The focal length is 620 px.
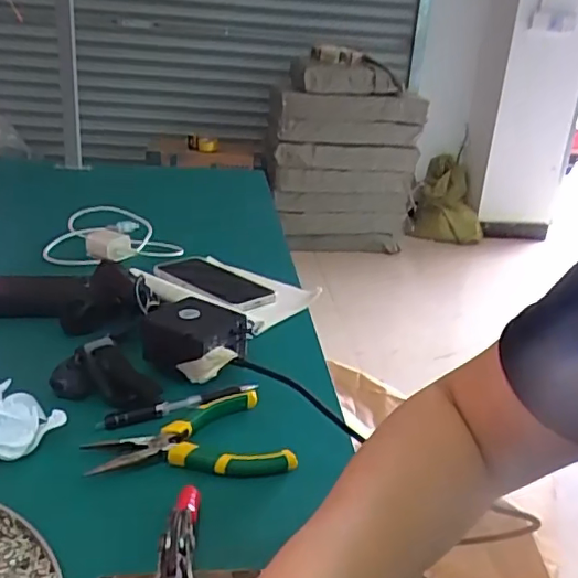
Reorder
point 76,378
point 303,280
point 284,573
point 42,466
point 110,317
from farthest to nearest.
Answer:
point 303,280, point 110,317, point 76,378, point 42,466, point 284,573

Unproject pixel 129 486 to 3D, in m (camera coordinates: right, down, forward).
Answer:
(-0.117, 0.145, 0.451)

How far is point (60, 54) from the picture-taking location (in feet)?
2.437

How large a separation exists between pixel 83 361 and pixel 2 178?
0.952m

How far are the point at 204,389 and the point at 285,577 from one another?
31.7 centimetres

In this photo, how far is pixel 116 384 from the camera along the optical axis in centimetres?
53.4

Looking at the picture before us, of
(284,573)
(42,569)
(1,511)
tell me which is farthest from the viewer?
(1,511)

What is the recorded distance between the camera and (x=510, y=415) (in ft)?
1.088

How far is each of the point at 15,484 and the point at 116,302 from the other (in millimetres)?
255

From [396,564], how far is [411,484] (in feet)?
0.129

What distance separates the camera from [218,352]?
55.8 cm

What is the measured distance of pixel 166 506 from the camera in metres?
0.442

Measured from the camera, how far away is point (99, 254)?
2.844ft

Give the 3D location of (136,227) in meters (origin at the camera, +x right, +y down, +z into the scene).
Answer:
(-0.246, -0.098, 0.991)

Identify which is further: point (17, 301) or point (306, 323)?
point (306, 323)

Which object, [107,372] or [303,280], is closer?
[107,372]

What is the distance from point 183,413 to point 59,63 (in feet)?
1.614

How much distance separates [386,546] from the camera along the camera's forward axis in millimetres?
288

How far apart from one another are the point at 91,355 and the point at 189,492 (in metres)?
0.177

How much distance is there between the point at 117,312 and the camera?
0.662 meters

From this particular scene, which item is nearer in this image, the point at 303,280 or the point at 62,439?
the point at 62,439

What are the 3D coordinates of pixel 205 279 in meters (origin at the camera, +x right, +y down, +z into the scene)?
(-0.107, -0.012, 0.793)

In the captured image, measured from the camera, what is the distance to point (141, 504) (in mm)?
442
